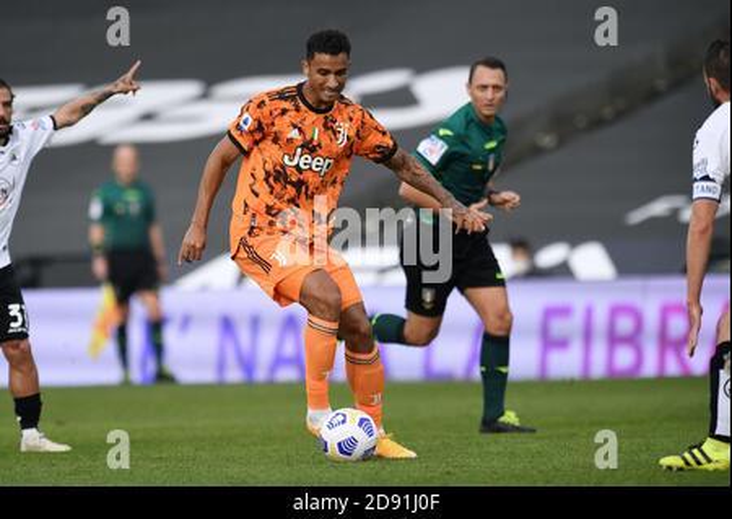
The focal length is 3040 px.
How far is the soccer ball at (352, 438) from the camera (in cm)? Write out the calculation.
Opposite edges: (319, 435), (378, 435)
Real span ~ 28.4 cm
Apparent span = 378 - 319 = 59 px
Depth = focal length * real span / apparent span = 3040 * 28.4 / 59 = 1463.3 cm
